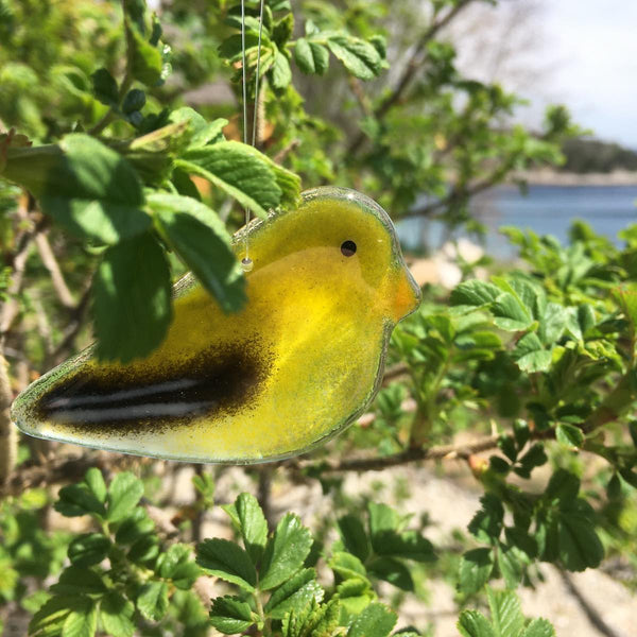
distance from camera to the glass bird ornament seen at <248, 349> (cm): 19.8
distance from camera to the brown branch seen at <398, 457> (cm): 31.3
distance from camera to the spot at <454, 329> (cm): 28.2
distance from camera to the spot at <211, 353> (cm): 19.6
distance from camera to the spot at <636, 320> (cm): 24.7
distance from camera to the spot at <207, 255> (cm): 14.7
